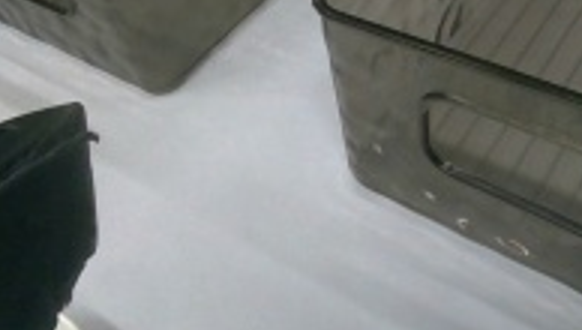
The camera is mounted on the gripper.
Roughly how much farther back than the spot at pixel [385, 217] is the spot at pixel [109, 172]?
3.4 cm
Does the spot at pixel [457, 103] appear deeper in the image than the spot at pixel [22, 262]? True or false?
true
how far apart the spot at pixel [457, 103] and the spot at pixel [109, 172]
14.2 cm
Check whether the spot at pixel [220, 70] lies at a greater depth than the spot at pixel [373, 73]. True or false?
true
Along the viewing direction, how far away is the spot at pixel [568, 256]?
17.4 cm
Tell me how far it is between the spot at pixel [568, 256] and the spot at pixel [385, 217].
6.0 cm
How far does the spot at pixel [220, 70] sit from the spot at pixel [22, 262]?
20.6 cm
